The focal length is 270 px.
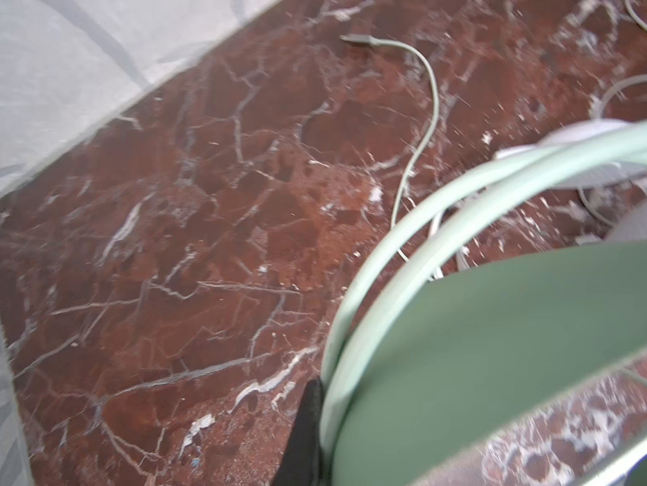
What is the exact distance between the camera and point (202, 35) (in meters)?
0.48

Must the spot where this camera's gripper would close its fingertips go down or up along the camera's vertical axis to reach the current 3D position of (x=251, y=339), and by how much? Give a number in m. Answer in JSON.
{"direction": "down", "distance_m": 0.062}

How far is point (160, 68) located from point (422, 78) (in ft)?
1.45

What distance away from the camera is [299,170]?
38.3cm

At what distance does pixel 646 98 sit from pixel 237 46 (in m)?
0.57

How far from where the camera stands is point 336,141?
383mm

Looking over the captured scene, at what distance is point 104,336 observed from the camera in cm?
37.8

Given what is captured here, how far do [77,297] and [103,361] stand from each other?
100mm

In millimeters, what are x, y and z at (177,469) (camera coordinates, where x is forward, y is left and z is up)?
(322, 169, -245)

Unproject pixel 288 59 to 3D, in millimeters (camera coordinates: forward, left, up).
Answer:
(432, 56, 271)

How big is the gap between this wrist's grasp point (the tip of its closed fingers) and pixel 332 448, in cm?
2.7

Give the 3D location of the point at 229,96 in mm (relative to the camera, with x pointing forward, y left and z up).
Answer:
(436, 149, 217)

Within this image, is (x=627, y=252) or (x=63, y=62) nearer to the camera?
(x=627, y=252)

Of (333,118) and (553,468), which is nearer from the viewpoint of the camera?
(553,468)

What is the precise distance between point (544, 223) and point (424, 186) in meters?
0.14

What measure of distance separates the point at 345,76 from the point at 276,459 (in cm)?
47.5

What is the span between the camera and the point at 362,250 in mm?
341

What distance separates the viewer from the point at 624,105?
1.062 feet

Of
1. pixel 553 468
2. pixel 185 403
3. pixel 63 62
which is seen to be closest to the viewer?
pixel 553 468

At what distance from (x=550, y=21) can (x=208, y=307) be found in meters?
0.59

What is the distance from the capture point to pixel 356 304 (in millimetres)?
85

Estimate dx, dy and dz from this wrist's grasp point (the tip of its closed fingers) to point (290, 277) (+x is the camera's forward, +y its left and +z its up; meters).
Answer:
(0.256, 0.044, 0.010)

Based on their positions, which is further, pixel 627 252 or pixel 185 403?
pixel 185 403

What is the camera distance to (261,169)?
0.39 metres

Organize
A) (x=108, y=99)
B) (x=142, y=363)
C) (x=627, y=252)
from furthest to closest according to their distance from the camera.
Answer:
(x=108, y=99), (x=142, y=363), (x=627, y=252)

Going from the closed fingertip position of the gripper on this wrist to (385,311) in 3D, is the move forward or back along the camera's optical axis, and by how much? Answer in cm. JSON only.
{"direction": "back", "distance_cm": 3.2}

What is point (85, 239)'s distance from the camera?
42.1 cm
